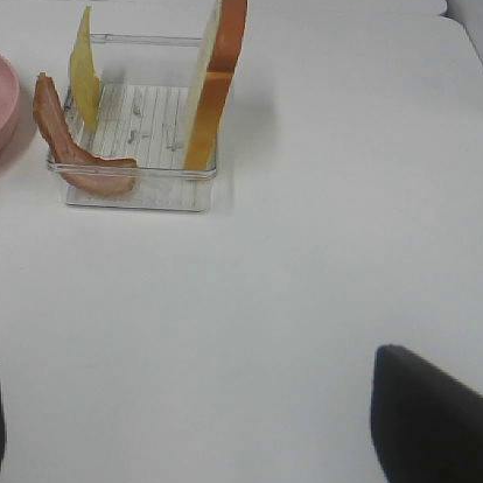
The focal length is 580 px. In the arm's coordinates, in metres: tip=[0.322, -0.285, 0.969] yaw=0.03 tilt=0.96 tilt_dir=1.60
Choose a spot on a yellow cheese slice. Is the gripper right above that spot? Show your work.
Yellow cheese slice: pixel (83, 79)
Spot straight below the gripper: below the image
Gap right in the image ≈ -0.077 m
Gap up in the image ≈ 0.373 m
Image right, in the arm's axes = (cos(yaw), sin(yaw)) = (cos(0.03), sin(0.03)) = (1.000, 0.030)
Image up, in the arm's axes = (-sin(yaw), cos(yaw)) = (-0.030, 1.000)
Move = gap right × image right + gap up × image up = -0.077 × (1.000, 0.030) + 0.373 × (-0.030, 1.000) = (-0.088, 0.371) m
Target = tip + move = (0.322, -0.285) + (-0.088, 0.371) = (0.234, 0.086) m
Length of the move = √((-0.088)² + 0.371²) = 0.381 m
Lined up (within 0.02 m)? 0.381 ≥ 0.02, so no
